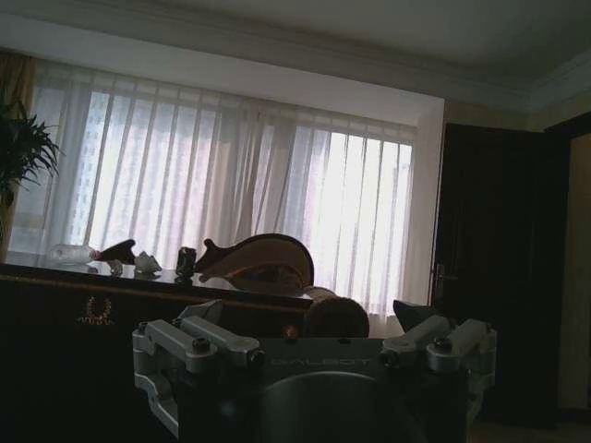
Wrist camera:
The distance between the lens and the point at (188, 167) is 3.23 metres.
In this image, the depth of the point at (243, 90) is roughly 3.09 metres.
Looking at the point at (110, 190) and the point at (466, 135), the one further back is the point at (110, 190).
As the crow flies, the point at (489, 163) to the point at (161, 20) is 2.43 metres.
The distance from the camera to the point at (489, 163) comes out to 2.48 metres.
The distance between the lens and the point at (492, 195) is 2.46 metres.
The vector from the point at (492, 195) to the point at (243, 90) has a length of 2.12 metres.
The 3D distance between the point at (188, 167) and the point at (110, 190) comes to 0.70 metres.
